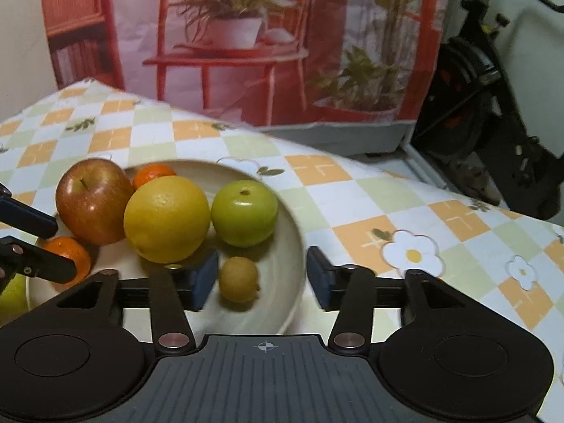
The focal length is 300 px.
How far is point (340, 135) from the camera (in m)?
1.040
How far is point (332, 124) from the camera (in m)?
0.988
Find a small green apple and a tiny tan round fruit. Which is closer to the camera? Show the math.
Small green apple: pixel (243, 207), depth ≈ 19.3 cm
Tiny tan round fruit: pixel (239, 272), depth ≈ 16.6 cm
Comparison: 16.6 < 19.3
Answer: tiny tan round fruit
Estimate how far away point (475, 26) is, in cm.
73.9
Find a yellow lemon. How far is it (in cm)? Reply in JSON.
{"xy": [166, 218], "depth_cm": 16.9}
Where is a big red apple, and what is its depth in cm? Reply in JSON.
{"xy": [93, 193], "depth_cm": 17.8}
